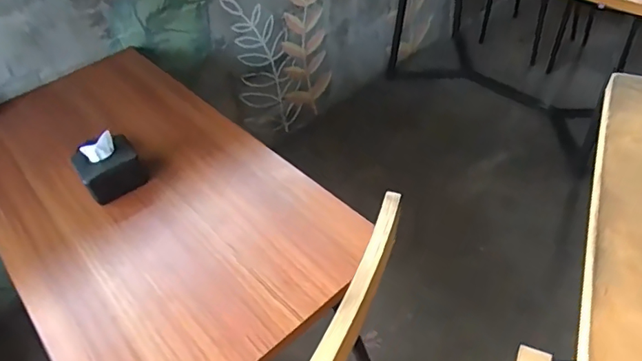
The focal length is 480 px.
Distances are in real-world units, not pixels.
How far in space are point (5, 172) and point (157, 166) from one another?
407 mm

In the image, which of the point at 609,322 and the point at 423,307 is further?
the point at 423,307

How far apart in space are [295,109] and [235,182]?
1364 mm

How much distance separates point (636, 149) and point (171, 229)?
0.904 m

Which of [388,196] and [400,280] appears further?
[400,280]

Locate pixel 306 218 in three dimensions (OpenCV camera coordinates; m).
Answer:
(-0.033, 0.083, 1.056)

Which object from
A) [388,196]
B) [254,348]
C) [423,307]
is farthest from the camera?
[423,307]

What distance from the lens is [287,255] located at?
985 millimetres

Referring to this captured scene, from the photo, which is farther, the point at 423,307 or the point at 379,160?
the point at 379,160

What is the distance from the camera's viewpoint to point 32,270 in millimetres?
1027

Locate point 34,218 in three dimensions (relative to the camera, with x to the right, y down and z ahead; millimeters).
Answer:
(-671, 88, 1125)

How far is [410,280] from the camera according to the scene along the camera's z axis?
169.4 cm

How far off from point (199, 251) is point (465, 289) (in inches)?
37.46

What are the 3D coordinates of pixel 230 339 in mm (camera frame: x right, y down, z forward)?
(-157, 276, 835)

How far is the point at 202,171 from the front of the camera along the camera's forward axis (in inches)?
45.41

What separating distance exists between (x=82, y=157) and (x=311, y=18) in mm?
1454

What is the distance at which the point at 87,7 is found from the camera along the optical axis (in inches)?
62.74

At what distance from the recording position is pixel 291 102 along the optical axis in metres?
2.394

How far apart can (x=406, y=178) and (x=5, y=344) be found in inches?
70.93

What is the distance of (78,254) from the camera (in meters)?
1.054

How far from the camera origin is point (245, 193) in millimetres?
1095

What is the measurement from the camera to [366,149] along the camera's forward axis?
2.650m

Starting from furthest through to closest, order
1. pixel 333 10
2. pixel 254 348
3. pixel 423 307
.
pixel 333 10
pixel 423 307
pixel 254 348
